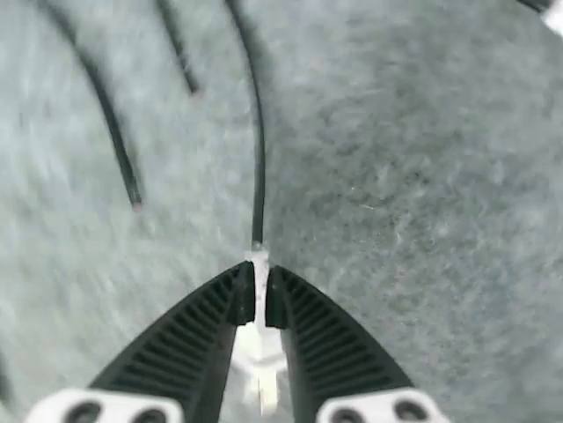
The distance from the white plug located at (259,352) to the grey bench located at (421,176) is 3.5 inches.
The camera sees the white plug located at (259,352) at a depth of 5.8 inches.
The spot at pixel (211,67) lies at a distance from the spot at pixel (296,268) of about 3.3 inches.
Seen from the camera, the grey bench located at (421,176) lies at a depth of 5.8 inches.
By my estimate, the spot at pixel (211,67) is 5.9 inches from the camera.
The depth of the spot at pixel (551,239) is 5.7 inches.
By my estimate, the spot at pixel (363,27) is 5.7 inches from the camera.
